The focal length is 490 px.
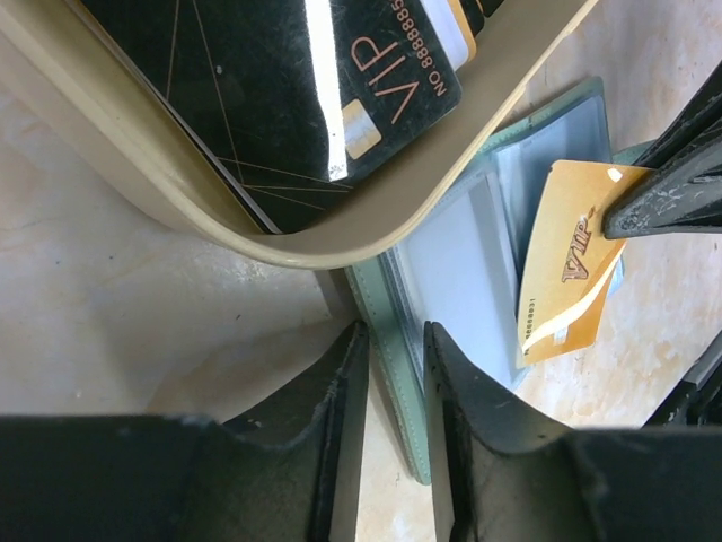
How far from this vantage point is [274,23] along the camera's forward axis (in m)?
0.09

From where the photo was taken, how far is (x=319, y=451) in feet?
0.22

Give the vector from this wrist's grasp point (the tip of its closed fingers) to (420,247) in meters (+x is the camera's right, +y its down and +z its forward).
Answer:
(0.009, -0.027, 0.008)

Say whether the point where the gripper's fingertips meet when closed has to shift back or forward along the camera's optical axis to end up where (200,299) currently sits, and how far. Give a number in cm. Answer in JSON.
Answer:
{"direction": "back", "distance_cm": 2.6}

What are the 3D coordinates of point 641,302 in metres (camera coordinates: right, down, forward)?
(0.171, 0.019, 0.284)

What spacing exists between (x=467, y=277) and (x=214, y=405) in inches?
3.70

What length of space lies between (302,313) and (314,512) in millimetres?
82

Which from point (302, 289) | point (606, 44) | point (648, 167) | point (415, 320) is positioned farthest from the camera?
point (606, 44)

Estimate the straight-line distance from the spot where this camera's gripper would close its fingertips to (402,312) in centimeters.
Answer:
1.0

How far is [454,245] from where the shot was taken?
16.7 cm

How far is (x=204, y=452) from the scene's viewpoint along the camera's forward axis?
0.04 meters

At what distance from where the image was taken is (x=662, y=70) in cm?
25.9

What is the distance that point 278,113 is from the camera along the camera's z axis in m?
0.10

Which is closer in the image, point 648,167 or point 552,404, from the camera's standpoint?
point 648,167

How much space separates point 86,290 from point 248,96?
2.12 inches

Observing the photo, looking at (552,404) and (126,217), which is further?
(552,404)

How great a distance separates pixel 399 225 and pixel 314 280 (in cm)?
4.9

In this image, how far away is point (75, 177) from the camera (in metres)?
0.10

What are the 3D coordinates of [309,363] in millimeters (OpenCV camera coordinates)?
(-15, 27, 145)

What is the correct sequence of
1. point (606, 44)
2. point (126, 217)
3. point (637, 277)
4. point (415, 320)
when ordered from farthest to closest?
point (637, 277) → point (606, 44) → point (415, 320) → point (126, 217)

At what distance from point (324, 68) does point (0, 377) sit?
0.294ft

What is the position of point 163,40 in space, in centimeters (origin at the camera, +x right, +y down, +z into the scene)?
(-3.6, -4.2, 9.0)

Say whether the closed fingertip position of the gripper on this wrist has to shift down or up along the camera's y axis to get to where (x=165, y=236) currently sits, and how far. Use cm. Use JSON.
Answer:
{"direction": "up", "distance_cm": 2.7}

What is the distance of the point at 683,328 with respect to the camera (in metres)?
0.34

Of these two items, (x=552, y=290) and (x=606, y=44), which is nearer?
(x=552, y=290)

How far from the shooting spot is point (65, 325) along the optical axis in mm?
106

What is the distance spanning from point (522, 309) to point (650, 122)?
0.500 feet
